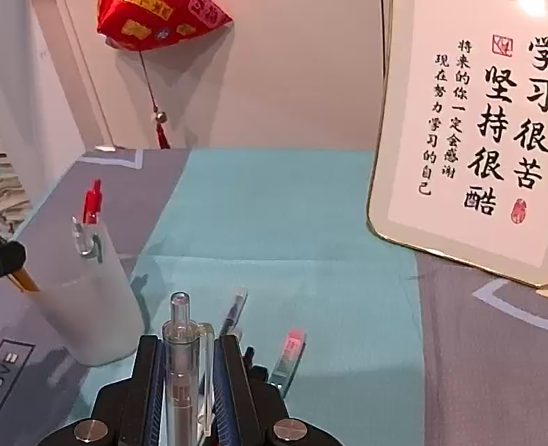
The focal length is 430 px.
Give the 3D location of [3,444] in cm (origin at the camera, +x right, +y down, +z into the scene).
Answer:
(-19.6, 17.0, 24.2)

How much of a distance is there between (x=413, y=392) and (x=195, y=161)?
1.196 feet

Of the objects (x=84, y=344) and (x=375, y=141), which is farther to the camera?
(x=375, y=141)

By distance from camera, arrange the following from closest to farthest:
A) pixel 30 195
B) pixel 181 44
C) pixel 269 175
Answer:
pixel 269 175, pixel 181 44, pixel 30 195

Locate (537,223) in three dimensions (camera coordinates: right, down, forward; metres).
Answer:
(0.228, -0.002, 0.314)

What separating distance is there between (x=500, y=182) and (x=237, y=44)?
47.0 centimetres

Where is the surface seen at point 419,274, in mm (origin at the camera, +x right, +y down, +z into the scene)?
(127, 42, 352)

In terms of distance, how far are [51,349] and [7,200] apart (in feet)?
3.092

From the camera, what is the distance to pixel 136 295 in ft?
1.172

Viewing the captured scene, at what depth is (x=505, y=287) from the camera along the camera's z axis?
0.331 meters

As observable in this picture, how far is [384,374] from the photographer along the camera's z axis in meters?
0.287

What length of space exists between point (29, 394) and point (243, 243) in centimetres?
23.3

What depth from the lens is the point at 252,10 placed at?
596mm

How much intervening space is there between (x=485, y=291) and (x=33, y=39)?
2.461ft

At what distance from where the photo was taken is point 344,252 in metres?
0.378

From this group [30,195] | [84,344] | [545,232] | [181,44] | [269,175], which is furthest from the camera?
[30,195]

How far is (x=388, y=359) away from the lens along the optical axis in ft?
0.971

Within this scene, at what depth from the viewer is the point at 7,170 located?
3.189 ft

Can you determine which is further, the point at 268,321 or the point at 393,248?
the point at 393,248

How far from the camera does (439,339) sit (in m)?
0.303

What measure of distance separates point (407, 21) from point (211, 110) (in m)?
0.466

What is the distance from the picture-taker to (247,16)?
60.6cm

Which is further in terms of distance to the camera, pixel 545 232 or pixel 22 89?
pixel 22 89
